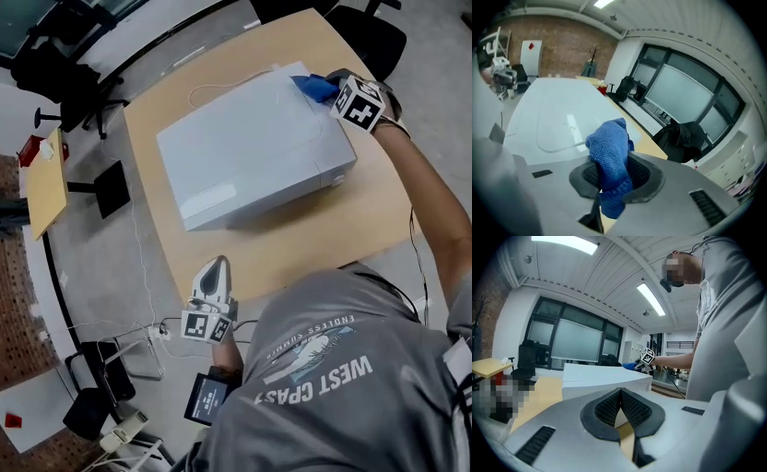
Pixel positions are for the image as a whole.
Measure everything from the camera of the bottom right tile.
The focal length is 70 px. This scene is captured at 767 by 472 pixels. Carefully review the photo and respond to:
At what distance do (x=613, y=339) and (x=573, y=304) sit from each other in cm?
211.2

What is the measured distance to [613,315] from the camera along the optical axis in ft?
8.485

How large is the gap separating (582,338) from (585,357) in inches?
28.09

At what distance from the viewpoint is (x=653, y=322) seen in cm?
293.3

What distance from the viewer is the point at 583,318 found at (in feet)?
7.588

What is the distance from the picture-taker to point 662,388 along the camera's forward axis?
2430 mm

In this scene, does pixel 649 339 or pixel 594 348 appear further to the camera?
pixel 649 339

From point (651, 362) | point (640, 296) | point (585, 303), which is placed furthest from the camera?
point (585, 303)

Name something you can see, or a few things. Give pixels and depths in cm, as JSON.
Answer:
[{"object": "microwave", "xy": [603, 377], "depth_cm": 25.8}]

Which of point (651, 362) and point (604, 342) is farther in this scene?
point (604, 342)

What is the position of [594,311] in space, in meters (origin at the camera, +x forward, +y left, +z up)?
(2.313, 0.931, 1.569)

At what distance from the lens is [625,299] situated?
6.230 feet

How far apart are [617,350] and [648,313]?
6.699ft

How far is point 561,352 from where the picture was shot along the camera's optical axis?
1882mm

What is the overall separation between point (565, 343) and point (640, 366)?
2460mm

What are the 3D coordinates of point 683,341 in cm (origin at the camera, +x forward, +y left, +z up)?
(595.7, -693.2, 133.6)

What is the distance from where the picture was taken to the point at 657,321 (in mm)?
2793

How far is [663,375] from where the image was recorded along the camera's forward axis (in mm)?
4366
